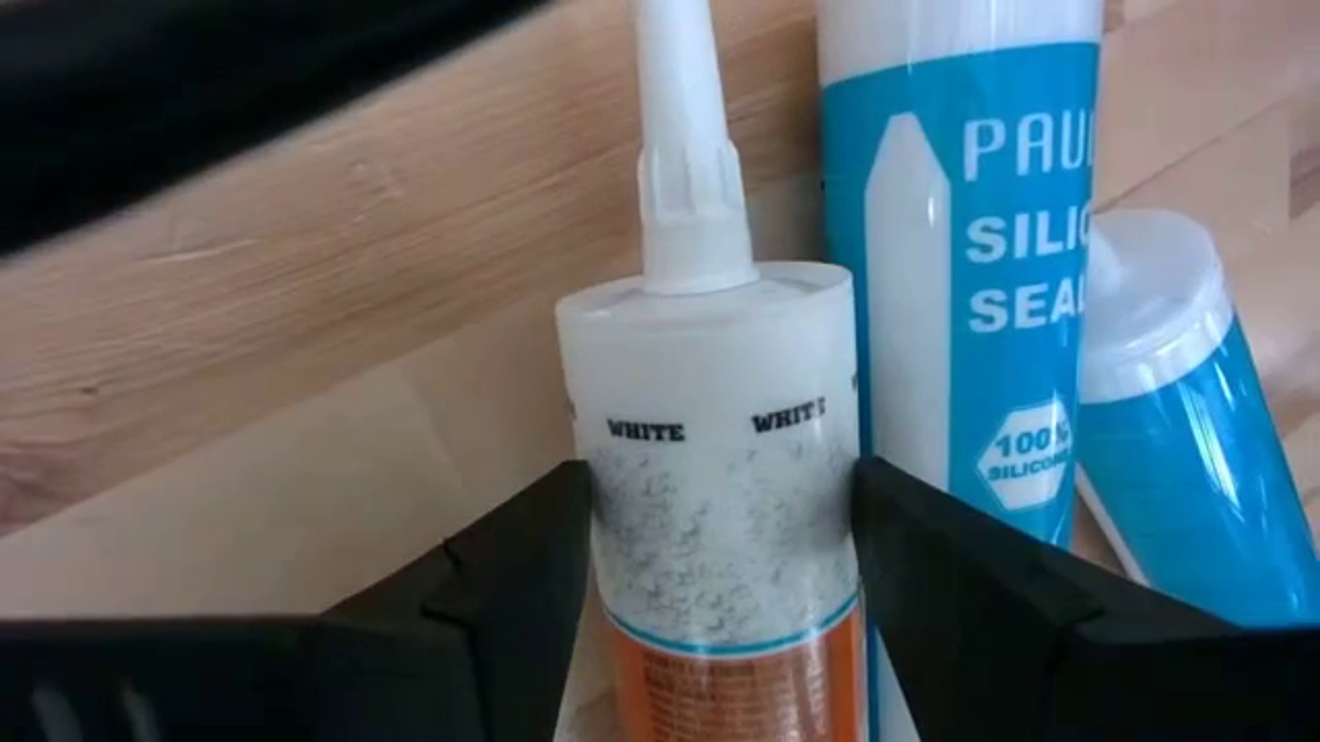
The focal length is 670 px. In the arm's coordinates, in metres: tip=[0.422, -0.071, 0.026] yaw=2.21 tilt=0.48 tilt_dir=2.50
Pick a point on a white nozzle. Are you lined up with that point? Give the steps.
White nozzle: pixel (694, 196)
Where the gripper would land: (726, 494)
Gap right in the image ≈ -0.005 m
Gap up in the image ≈ 0.046 m
Image right, in the arm's axes = (cos(yaw), sin(yaw)) = (cos(2.21), sin(2.21)) = (-0.597, 0.803)
Image up, in the arm's axes = (-sin(yaw), cos(yaw)) = (-0.803, -0.597)
Move = gap right * image right + gap up * image up = -0.005 * (-0.597, 0.803) + 0.046 * (-0.803, -0.597) = (-0.034, -0.031) m
New position = tip + move = (0.422, -0.071) + (-0.034, -0.031) = (0.388, -0.102) m
Length of the move = sqrt((-0.034)^2 + (-0.031)^2) = 0.046 m
Lined up (within 0.02 m)? 0.046 >= 0.02, so no
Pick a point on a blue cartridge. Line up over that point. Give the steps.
Blue cartridge: pixel (968, 271)
Where the gripper would land: (726, 494)
Gap right in the image ≈ 0.043 m
Gap up in the image ≈ 0.035 m
Image right, in the arm's axes = (cos(yaw), sin(yaw)) = (cos(2.21), sin(2.21)) = (-0.597, 0.803)
Image up, in the arm's axes = (-sin(yaw), cos(yaw)) = (-0.803, -0.597)
Move = gap right * image right + gap up * image up = 0.043 * (-0.597, 0.803) + 0.035 * (-0.803, -0.597) = (-0.054, 0.014) m
New position = tip + move = (0.422, -0.071) + (-0.054, 0.014) = (0.368, -0.057) m
Length of the move = sqrt((-0.054)^2 + 0.014^2) = 0.056 m
Lined up before moving (within 0.02 m)? 0.056 >= 0.02, so no
